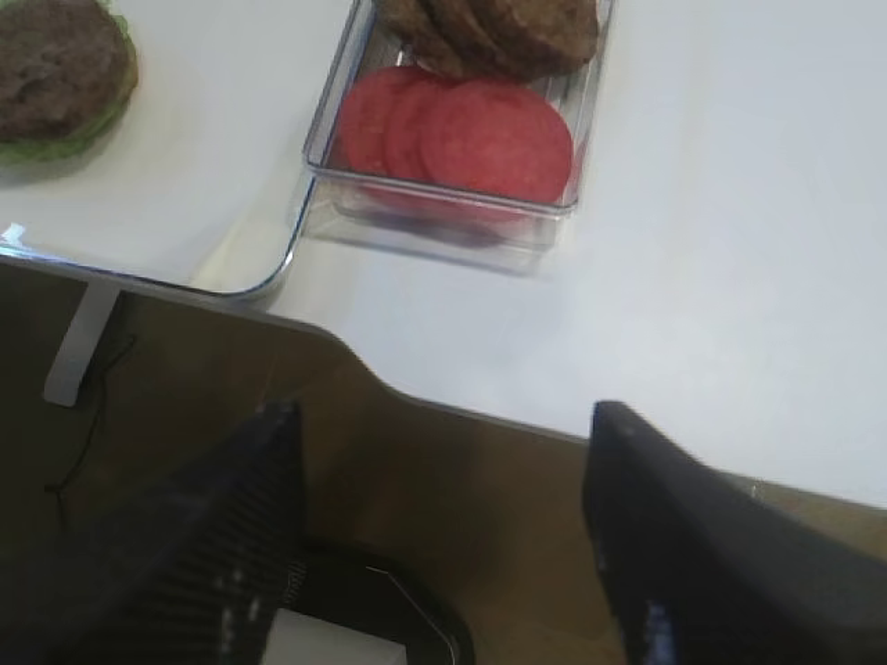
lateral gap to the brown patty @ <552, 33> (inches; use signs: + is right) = 2.2
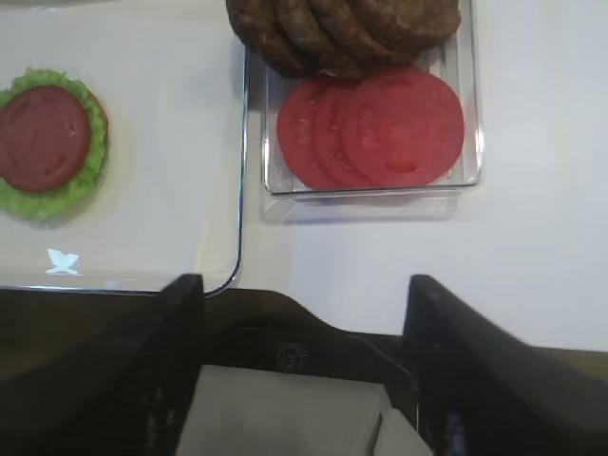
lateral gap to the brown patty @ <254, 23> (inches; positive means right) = -1.2
